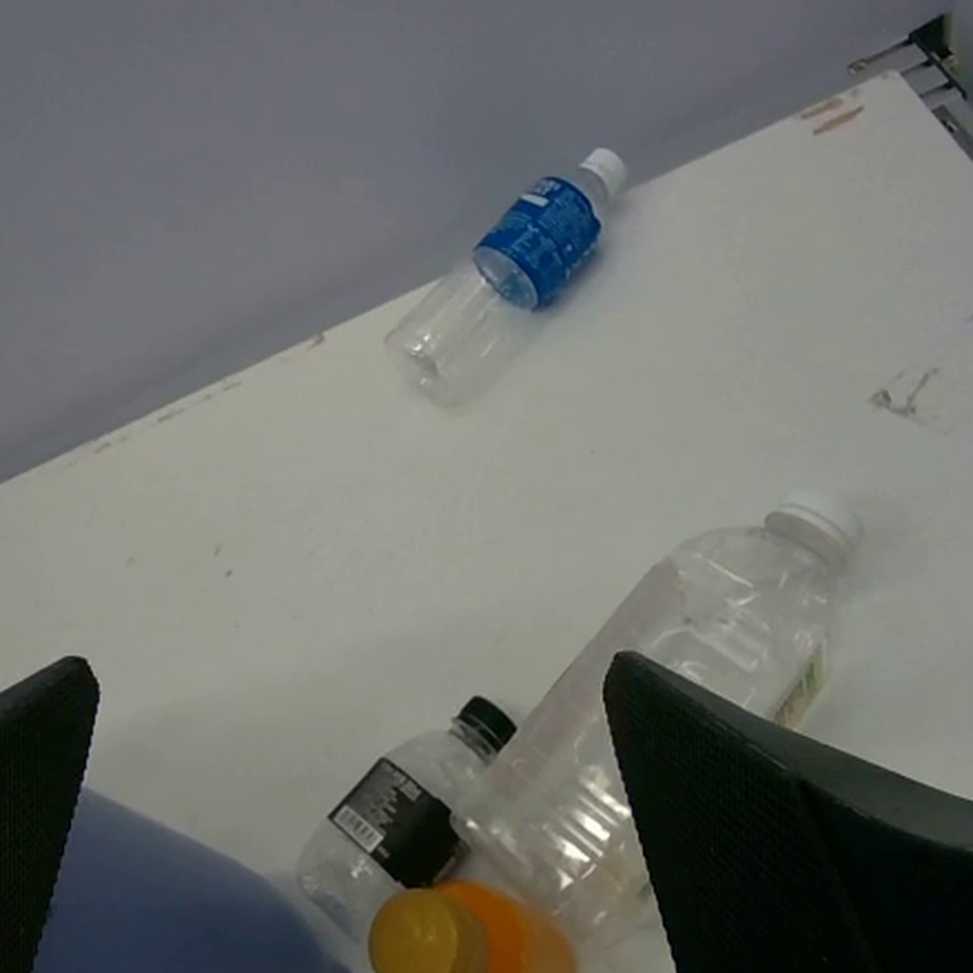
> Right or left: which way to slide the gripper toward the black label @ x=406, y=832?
Right, no doubt.
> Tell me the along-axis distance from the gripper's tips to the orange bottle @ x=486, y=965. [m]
Close to 0.009 m.
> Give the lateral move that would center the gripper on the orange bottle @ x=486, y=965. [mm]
Estimate: 51 mm right.
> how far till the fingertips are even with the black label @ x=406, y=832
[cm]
Around 8.1 cm to go.
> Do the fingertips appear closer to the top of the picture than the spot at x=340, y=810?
Yes.
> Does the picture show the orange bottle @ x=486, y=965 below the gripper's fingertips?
Yes.
